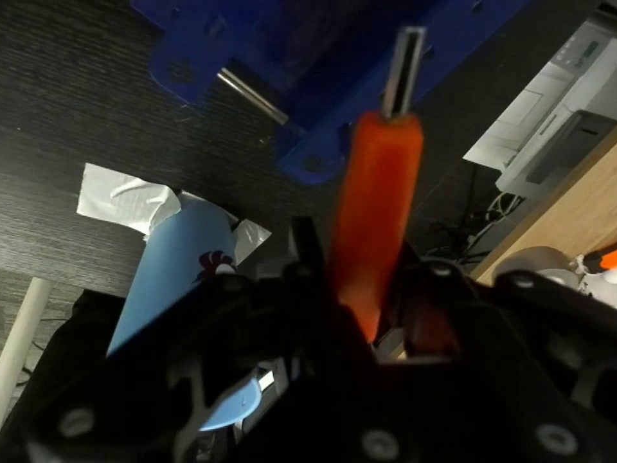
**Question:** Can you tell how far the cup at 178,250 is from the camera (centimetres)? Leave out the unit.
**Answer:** 31.4

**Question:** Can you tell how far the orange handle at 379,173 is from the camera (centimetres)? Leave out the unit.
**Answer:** 12.1

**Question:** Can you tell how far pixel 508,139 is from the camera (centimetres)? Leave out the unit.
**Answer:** 122.0

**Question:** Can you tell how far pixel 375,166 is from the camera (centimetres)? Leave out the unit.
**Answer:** 12.1

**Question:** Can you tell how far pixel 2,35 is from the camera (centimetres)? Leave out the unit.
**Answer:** 26.7

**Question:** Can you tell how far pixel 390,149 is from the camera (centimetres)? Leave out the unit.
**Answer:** 11.8

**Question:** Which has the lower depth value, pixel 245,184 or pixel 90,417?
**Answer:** pixel 90,417

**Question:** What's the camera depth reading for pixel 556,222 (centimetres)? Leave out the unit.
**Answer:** 68.2

